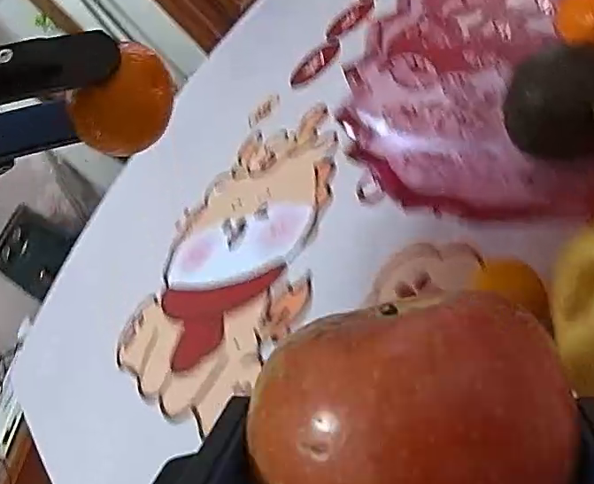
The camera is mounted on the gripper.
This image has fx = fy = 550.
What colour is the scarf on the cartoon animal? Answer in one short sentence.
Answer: The cartoon animal's scarf is red.
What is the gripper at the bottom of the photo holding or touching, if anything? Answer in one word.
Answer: Apple
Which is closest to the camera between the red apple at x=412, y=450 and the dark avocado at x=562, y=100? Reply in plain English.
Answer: It looks like the red apple is nearer.
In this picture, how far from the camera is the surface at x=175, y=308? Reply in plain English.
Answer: I'd estimate 43.3 cm.
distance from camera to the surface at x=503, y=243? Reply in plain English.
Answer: 26.0 cm from the camera.
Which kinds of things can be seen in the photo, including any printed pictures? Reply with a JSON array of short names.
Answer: ["apple", "orange citrus fruits", "dark round object", "yellow object", "shiny pink and red packaging", "cartoon animal picture", "white tabletop", "black gripper"]
